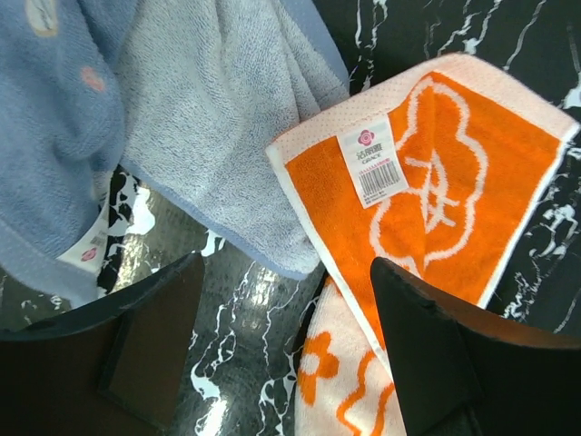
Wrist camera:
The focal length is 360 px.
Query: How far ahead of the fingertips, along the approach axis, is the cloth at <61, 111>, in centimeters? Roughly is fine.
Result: 6 centimeters
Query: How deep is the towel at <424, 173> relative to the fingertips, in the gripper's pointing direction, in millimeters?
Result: 80 millimeters
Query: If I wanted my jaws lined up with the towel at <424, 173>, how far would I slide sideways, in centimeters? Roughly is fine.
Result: right: 8 centimeters
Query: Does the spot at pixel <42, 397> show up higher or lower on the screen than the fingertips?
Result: lower
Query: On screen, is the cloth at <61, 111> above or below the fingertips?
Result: above
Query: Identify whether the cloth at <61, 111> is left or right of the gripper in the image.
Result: left
